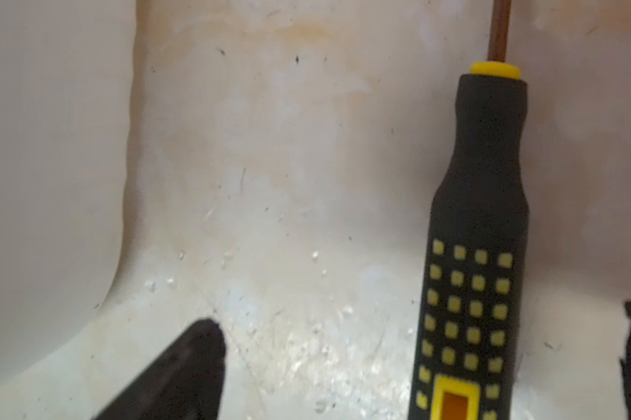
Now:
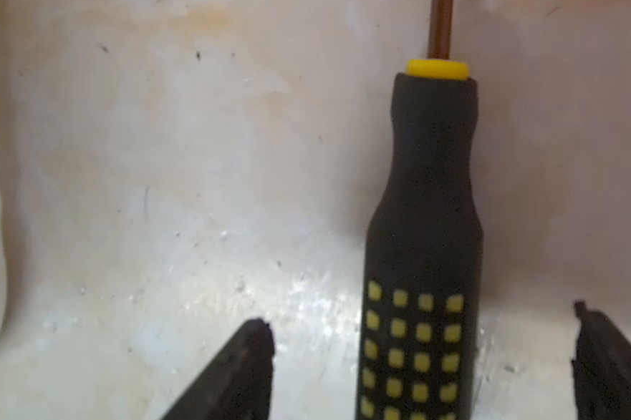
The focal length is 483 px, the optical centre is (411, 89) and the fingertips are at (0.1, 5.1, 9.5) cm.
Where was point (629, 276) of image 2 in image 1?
out of view
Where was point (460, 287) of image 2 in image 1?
[511, 247]
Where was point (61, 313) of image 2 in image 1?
[160, 275]
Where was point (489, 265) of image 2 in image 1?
[534, 246]
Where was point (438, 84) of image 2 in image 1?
[495, 80]
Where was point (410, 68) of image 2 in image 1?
[472, 69]
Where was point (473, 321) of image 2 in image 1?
[519, 281]
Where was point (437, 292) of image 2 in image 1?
[490, 249]
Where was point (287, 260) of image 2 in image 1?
[357, 235]
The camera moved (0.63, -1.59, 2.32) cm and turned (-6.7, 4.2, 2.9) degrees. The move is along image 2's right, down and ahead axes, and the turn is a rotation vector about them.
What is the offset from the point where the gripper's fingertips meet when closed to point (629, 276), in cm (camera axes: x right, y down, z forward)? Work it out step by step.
In image 1: out of view, so can't triangulate
Depth by eye ≈ 10.9 cm
Right of the camera ≈ 4.9 cm
Down from the camera ≈ 4.0 cm
From the fingertips = (right, down, depth) − fingertips = (4.9, 4.0, 10.9) − (0.1, 5.1, 9.5) = (4.8, -1.1, 1.4) cm
If I closed now, would that point be between the fingertips? no
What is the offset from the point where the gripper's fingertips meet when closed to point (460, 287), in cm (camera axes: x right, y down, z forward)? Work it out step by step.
In image 1: (511, 247)
Lens distortion: small
Corrected for the turn = (511, 247) rotated by (6.7, -4.2, -2.9) degrees = (478, 181)
Disparity in y = 181 − 287 = -106 px
Pixels from centre = 181 − 89 = 92 px
Depth = (focal length × move down − pixels from centre × move ahead) / disparity = (483 × (-1.59) − 92 × 2.32) / (-106) = (-767.97 − 213.44) / (-106) = -981.41 / (-106) = 9.3 cm
Right of the camera ≈ 1.0 cm
Down from the camera ≈ 3.5 cm
From the fingertips = (right, down, depth) − fingertips = (1.0, 3.5, 9.3) − (0.1, 5.1, 9.5) = (0.9, -1.6, -0.2) cm
If I closed now, would that point be between the fingertips? maybe
